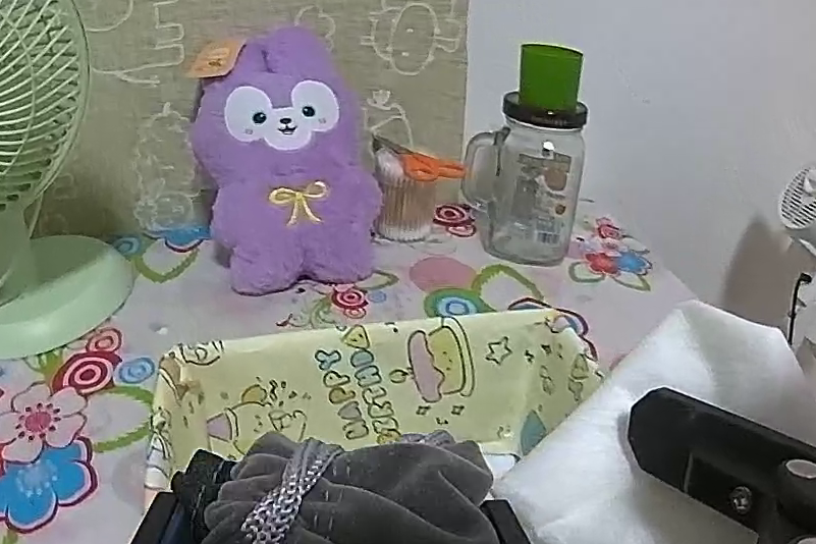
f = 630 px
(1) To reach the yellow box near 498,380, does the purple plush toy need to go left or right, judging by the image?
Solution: right
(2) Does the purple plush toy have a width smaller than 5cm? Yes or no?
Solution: no
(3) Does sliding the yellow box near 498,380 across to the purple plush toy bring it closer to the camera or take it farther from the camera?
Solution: farther
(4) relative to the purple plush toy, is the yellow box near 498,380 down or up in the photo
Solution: down
